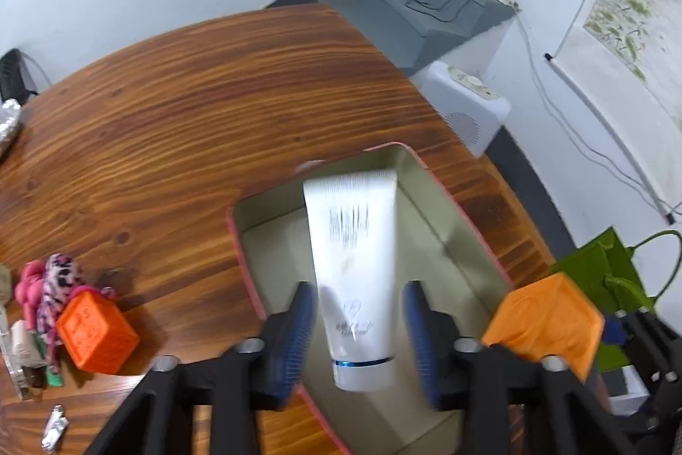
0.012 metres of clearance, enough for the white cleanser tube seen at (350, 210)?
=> no
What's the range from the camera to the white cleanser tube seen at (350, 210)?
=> 103 millimetres
